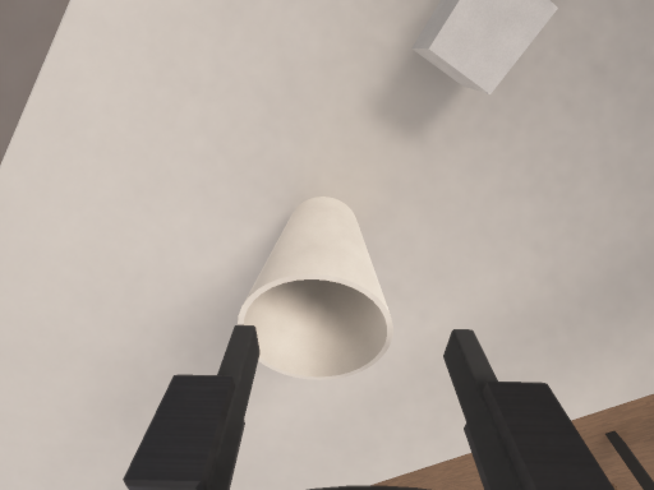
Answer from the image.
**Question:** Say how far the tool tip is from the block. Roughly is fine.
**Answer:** 152 millimeters

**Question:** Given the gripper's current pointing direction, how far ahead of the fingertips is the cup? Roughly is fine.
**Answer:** 70 millimeters

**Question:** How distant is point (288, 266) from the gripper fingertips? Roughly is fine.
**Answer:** 46 millimeters

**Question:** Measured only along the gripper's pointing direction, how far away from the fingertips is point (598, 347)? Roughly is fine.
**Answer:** 130 millimeters

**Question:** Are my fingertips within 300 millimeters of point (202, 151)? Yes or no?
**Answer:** Yes

